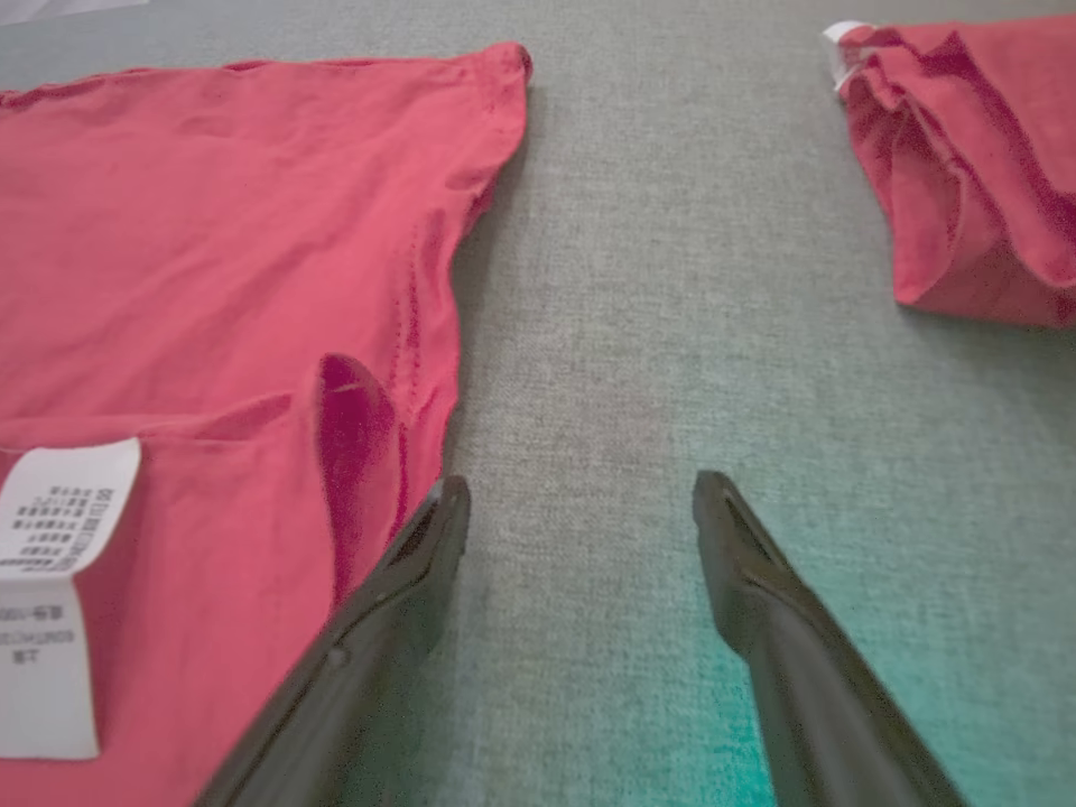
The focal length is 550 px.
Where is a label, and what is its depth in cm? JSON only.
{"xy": [33, 594], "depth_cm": 9.5}
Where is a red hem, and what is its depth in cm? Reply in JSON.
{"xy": [189, 429], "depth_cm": 11.7}
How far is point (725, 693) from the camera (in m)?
0.100
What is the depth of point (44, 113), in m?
0.187
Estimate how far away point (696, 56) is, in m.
0.193
